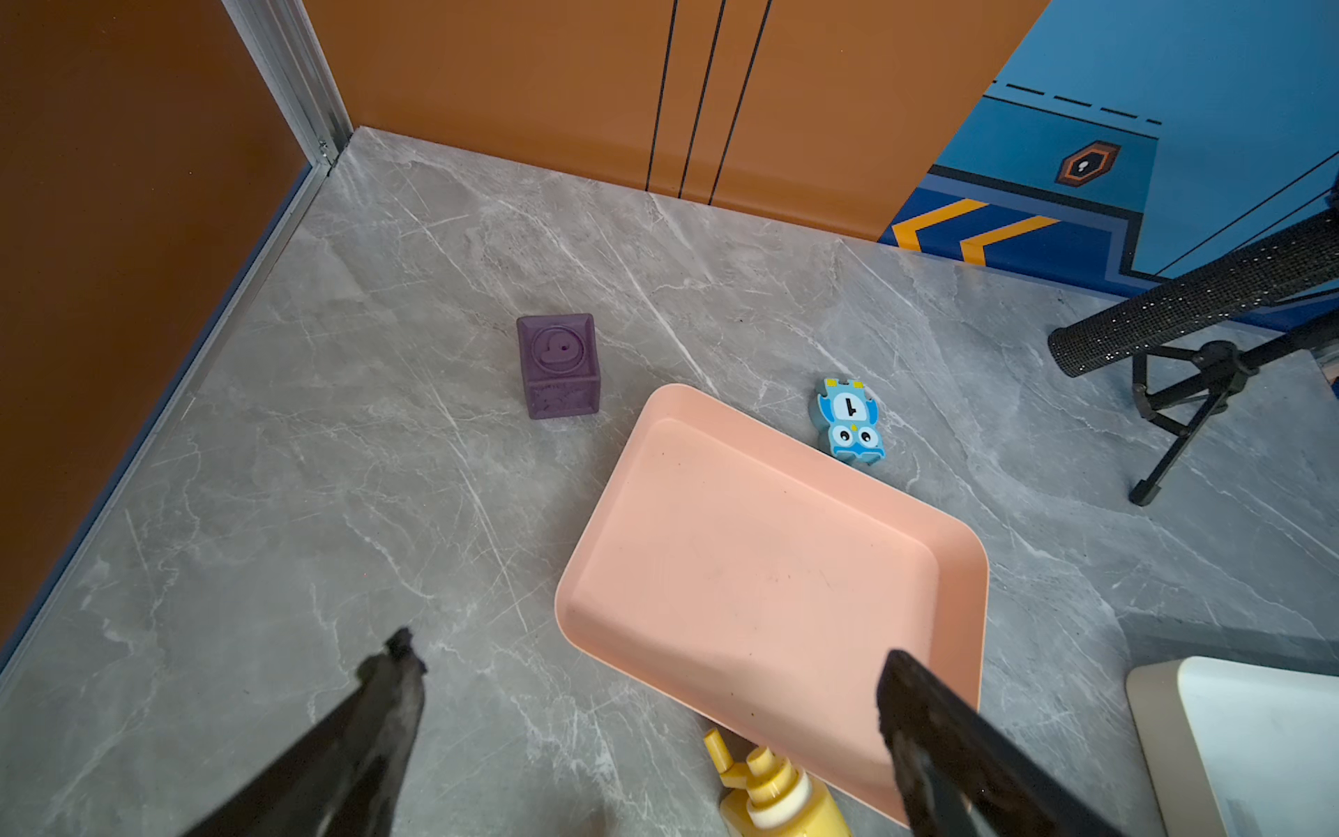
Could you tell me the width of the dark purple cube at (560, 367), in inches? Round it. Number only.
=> 2
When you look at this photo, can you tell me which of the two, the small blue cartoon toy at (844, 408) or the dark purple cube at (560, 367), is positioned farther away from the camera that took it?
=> small blue cartoon toy
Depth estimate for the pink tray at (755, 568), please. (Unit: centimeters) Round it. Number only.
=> 35
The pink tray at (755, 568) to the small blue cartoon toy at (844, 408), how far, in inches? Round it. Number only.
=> 6
